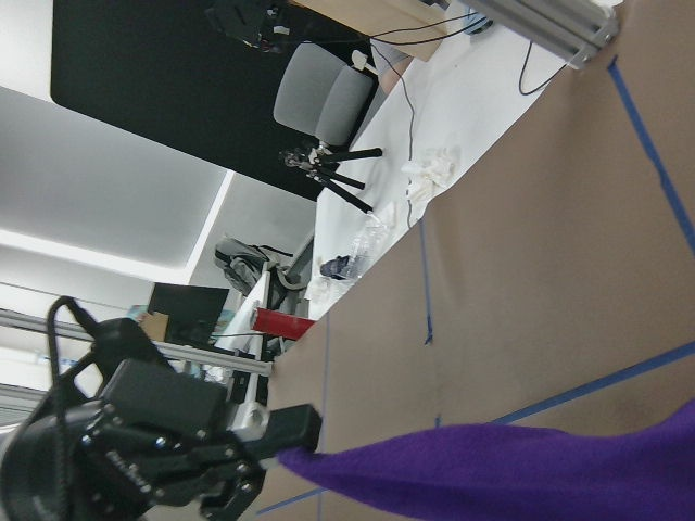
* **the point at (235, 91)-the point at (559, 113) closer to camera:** point at (559, 113)
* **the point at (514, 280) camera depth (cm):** 65
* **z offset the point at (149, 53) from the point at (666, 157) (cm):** 224
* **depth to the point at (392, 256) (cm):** 98
